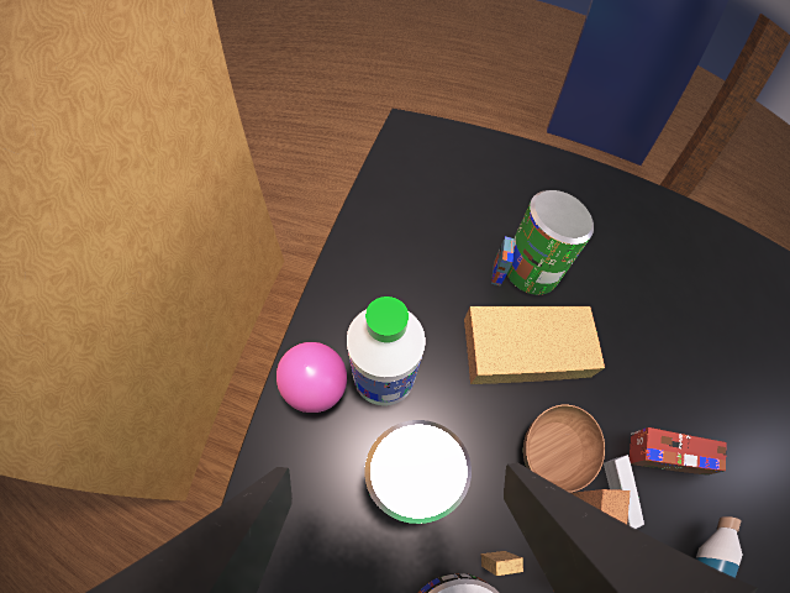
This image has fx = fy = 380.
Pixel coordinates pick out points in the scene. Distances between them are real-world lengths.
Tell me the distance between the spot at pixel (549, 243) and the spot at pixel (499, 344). ~11.3 cm
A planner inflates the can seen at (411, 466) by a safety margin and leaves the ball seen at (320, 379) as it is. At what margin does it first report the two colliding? ~5.7 cm
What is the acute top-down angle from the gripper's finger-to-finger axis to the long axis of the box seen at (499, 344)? ~0°
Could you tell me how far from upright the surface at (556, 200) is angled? ~90°
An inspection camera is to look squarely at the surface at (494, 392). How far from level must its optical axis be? ~90°
